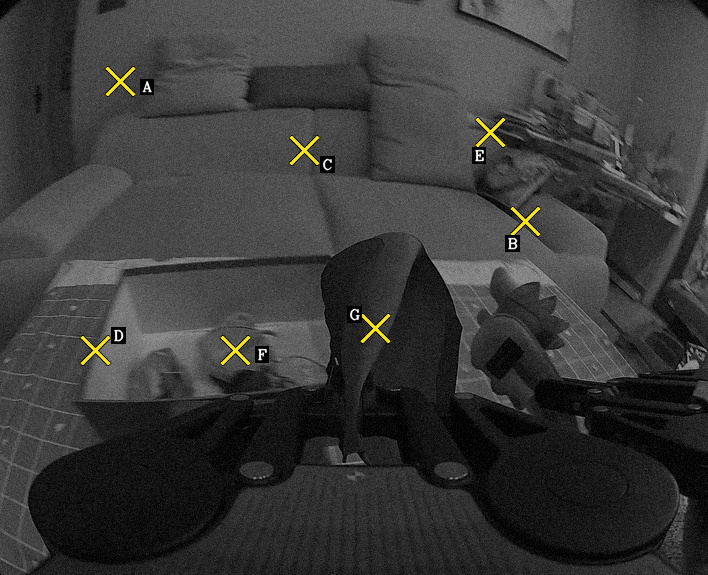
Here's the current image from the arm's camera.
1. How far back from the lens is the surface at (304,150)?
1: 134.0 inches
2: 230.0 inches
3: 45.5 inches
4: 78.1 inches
3: 45.5 inches
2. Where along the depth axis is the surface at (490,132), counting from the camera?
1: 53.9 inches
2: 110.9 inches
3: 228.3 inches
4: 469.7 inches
1: 53.9 inches
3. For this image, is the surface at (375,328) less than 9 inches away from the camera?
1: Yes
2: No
1: Yes
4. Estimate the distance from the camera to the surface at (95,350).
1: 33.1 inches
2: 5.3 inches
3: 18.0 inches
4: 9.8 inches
4: 9.8 inches
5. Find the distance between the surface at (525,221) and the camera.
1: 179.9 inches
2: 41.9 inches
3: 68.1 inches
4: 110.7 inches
2: 41.9 inches
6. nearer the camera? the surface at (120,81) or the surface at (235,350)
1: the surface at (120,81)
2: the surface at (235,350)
2: the surface at (235,350)
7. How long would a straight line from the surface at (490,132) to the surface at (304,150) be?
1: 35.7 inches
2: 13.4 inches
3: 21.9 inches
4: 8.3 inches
1: 35.7 inches
